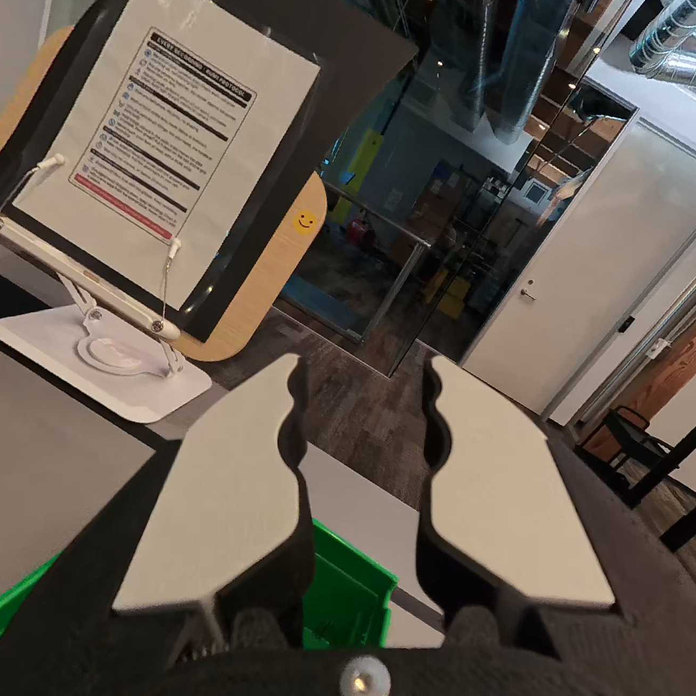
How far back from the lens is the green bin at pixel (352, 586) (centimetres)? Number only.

36.9

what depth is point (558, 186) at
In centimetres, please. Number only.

357.0

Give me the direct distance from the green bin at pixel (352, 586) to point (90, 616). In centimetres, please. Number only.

36.0

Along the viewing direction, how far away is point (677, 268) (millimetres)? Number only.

3411

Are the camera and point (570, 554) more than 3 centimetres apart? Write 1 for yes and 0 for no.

1

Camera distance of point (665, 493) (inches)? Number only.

157.5

